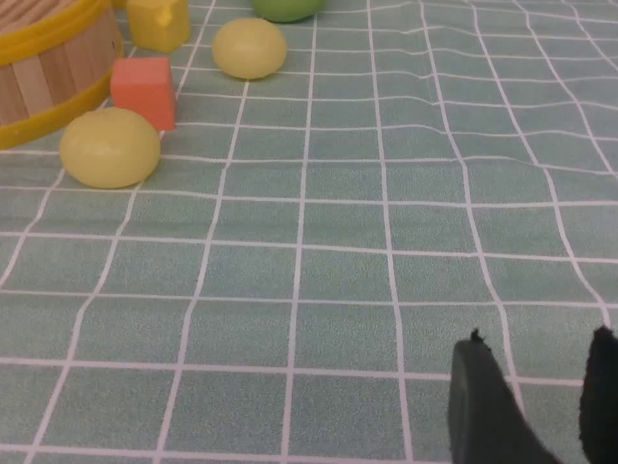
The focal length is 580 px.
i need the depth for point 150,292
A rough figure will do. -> 12 inches
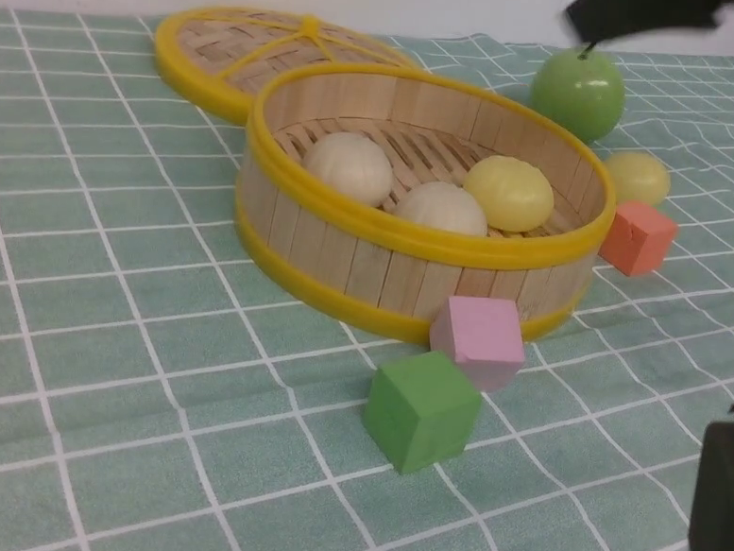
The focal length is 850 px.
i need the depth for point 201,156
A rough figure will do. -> 22 inches
